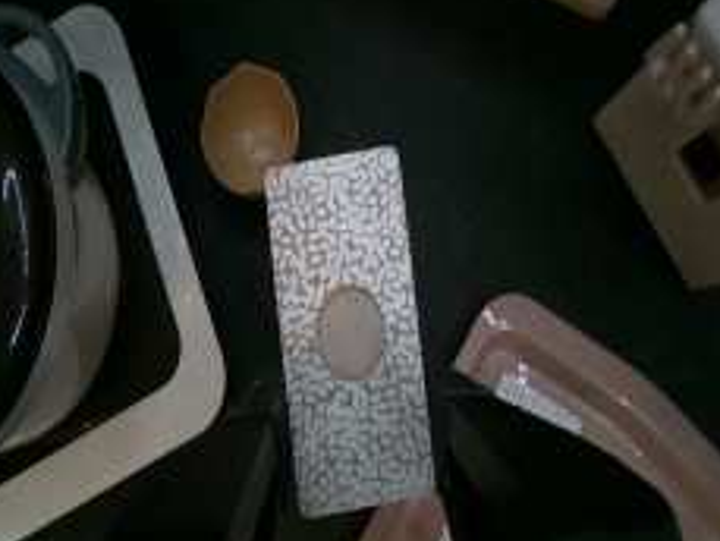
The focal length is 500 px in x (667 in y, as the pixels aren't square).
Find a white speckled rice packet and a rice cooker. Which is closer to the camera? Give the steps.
White speckled rice packet: pixel (347, 331), depth ≈ 11.7 cm
Rice cooker: pixel (23, 212), depth ≈ 14.2 cm
Comparison: 11.7 < 14.2
Answer: white speckled rice packet
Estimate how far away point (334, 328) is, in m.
0.117
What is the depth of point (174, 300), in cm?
22.3
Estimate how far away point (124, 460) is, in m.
0.217
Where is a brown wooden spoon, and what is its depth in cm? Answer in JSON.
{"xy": [243, 124], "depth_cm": 22.5}
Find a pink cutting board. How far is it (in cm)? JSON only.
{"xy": [605, 432], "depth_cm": 21.9}
